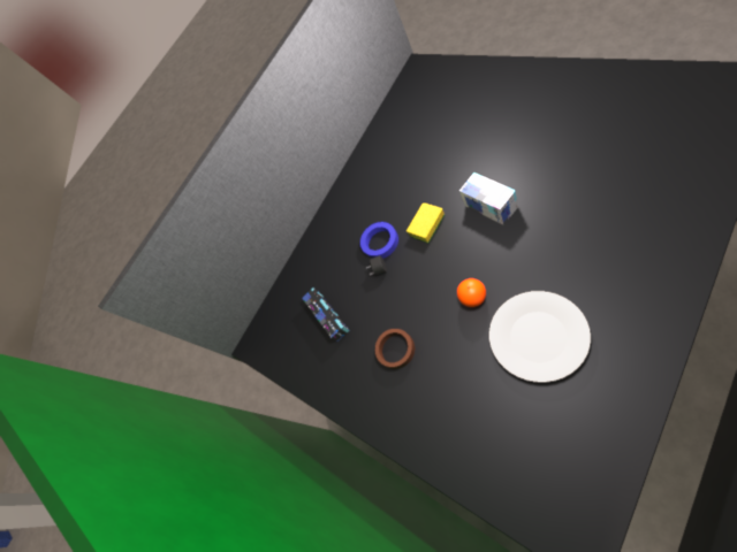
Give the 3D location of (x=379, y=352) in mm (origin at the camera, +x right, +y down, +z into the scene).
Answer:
(27, 189, 1036)

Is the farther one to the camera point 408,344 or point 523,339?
point 408,344

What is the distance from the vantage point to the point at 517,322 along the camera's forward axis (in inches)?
37.37

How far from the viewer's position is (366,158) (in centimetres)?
136.5

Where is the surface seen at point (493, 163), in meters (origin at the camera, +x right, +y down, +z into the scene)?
(0.345, -0.310, 1.158)

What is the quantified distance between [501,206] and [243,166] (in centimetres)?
65.7

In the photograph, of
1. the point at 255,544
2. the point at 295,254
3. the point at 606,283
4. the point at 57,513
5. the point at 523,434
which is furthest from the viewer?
the point at 295,254

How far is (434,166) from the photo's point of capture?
4.063 ft

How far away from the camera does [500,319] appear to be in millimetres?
957

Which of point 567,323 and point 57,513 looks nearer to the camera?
point 57,513

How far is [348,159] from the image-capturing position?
1.398 m

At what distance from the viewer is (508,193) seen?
101.6 centimetres

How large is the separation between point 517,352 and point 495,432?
0.582ft

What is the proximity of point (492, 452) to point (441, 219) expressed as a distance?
23.33 inches

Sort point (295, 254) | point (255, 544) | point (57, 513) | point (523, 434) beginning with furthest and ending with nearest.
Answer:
point (295, 254) → point (523, 434) → point (255, 544) → point (57, 513)

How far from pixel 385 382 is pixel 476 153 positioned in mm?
687

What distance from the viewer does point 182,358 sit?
8.111 feet

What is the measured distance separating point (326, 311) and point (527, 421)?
55.6cm

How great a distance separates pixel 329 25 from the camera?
1.167 m

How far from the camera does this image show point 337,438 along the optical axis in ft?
5.900

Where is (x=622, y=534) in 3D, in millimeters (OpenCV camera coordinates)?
(442, 450, 731)

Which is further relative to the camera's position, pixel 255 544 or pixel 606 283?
pixel 606 283

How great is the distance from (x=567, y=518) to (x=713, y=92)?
1.012 m
